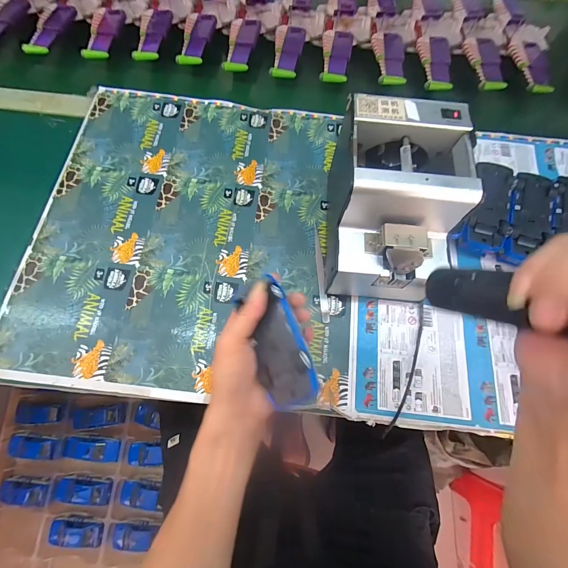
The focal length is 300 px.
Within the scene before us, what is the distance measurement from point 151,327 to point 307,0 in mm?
640

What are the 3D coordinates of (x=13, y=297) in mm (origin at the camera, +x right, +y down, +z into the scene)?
(-332, 16, 374)

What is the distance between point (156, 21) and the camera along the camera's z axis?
1.706ft

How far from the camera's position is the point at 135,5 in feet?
1.778

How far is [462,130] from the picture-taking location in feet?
1.007

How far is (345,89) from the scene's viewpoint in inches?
21.98

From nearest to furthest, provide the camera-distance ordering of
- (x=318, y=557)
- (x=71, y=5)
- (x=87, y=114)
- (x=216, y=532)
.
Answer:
(x=216, y=532), (x=318, y=557), (x=87, y=114), (x=71, y=5)

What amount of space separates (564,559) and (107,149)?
2.129 ft

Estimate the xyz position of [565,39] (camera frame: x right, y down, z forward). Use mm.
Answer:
(662, -573, 715)

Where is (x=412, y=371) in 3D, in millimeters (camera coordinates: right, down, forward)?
(152, 103, 360)

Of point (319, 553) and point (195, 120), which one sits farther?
point (195, 120)

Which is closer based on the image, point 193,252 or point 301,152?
point 193,252

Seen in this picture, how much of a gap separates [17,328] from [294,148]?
1.439ft

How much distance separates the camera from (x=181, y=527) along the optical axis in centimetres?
27.6

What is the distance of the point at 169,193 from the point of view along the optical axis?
0.434 metres

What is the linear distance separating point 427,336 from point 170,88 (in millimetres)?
599

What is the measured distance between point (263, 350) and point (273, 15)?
601 mm

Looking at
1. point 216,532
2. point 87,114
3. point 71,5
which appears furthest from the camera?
point 71,5

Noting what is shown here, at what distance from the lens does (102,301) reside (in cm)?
37.8

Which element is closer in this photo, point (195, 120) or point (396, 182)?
point (396, 182)

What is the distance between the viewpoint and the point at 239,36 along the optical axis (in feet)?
1.682

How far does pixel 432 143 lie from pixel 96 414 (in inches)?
34.15

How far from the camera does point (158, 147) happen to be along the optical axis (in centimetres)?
46.1
